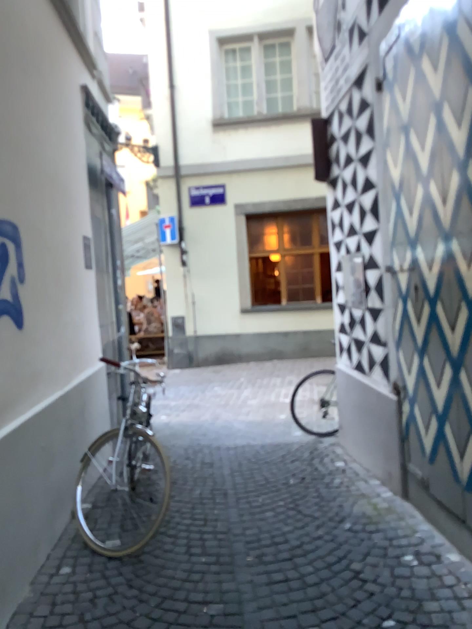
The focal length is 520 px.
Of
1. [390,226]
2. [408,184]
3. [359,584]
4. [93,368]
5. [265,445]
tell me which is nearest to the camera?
[359,584]

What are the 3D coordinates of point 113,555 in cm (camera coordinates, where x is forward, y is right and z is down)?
(269, -63, 128)

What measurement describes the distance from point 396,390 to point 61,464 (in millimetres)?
2119

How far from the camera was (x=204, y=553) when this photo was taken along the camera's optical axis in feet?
9.25

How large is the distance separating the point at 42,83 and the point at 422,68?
7.55 feet

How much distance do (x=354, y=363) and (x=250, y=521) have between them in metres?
1.55

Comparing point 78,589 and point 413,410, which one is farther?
point 413,410

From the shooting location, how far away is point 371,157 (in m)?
3.39

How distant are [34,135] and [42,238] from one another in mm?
606

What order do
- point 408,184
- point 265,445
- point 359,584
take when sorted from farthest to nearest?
point 265,445 → point 408,184 → point 359,584

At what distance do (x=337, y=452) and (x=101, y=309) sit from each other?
2.51 meters

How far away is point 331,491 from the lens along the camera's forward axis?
3.54 metres

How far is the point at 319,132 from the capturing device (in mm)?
4613

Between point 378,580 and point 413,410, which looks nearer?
point 378,580

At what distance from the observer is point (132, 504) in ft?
9.57

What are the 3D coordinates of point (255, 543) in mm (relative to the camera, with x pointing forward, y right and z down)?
(2908, 116, 1318)

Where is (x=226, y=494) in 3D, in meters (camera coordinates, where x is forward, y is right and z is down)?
(3.66, -0.06, 1.31)

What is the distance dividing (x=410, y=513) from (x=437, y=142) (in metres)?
2.06

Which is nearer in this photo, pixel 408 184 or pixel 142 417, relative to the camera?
pixel 408 184

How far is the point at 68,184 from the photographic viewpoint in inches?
155

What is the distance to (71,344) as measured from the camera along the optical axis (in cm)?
373

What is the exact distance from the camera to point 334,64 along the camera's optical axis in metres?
4.12

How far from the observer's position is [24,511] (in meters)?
2.47
